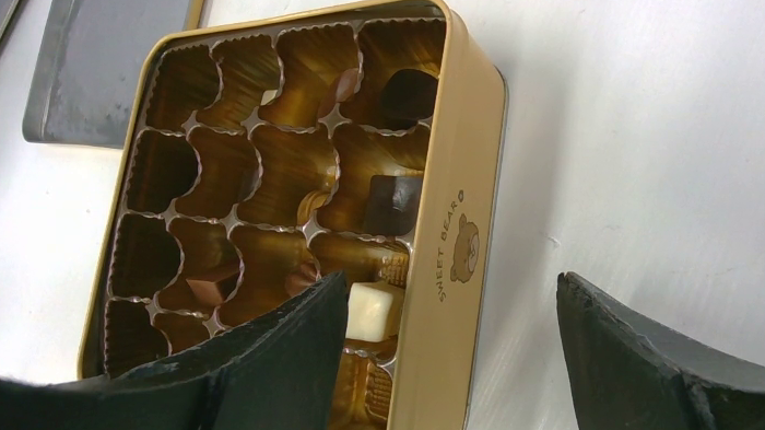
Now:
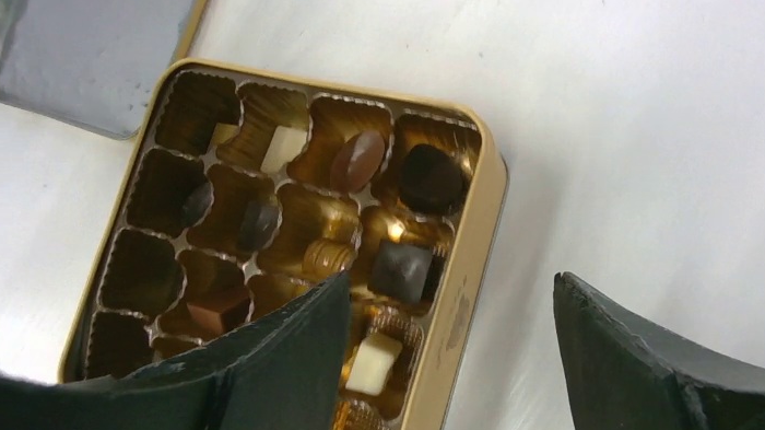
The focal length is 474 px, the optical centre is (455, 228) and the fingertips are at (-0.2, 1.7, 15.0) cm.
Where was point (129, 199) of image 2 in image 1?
[127, 185]
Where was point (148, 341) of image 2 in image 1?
[149, 320]
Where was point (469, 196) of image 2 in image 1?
[438, 92]
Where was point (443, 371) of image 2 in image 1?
[453, 305]
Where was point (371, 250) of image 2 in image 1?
[361, 191]
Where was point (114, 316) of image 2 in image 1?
[123, 304]
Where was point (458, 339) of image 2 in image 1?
[473, 271]
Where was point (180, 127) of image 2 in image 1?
[175, 112]
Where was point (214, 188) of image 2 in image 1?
[201, 156]
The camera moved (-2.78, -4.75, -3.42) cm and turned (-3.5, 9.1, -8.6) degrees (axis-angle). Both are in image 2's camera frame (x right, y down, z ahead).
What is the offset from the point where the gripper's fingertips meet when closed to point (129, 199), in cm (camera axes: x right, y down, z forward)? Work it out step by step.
Match in image 1: (127, 185)
Lens distortion: small
Without the rotation = (127, 185) rotated by (3.5, -9.1, 8.6) degrees = (11, 85)
Parallax in x = 11 - 129 = -118 px
Pixels from centre = 11 - 455 = -444 px
Depth = (focal length · move right - pixels from centre · move ahead) / parallax = (474 · (-2.78) - (-444) · (-3.42)) / (-118) = (-1317.72 - 1518.48) / (-118) = -2836.2 / (-118) = 24.0 cm
Right of the camera ≈ -16.7 cm
Down from the camera ≈ -1.5 cm
Offset = (right, down, depth) - fingertips = (-16.7, -1.5, 24.0) - (-0.2, 1.7, 15.0) = (-16.5, -3.2, 9.0) cm
If I closed now, would that point be between the fingertips? no
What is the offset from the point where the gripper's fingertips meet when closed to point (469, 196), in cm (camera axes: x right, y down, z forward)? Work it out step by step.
Match in image 1: (438, 92)
Lens distortion: small
Without the rotation = (438, 92) rotated by (3.5, -9.1, 8.6) degrees = (384, 51)
Parallax in y = 51 - 196 = -145 px
Pixels from centre = 51 - 228 = -177 px
Depth = (focal length · move down - pixels from centre · move ahead) / parallax = (474 · (-4.75) - (-177) · (-3.42)) / (-145) = (-2251.5 - 605.34) / (-145) = -2856.84 / (-145) = 19.7 cm
Right of the camera = (x - centre x) · depth / focal length = (469 - 455) · 19.7 / 474 = 0.6 cm
Down from the camera = (y - centre y) · depth / focal length = (196 - 228) · 19.7 / 474 = -1.3 cm
Offset = (right, down, depth) - fingertips = (0.6, -1.3, 19.7) - (-0.2, 1.7, 15.0) = (0.8, -3.0, 4.7) cm
If I closed now, would that point be between the fingertips? no
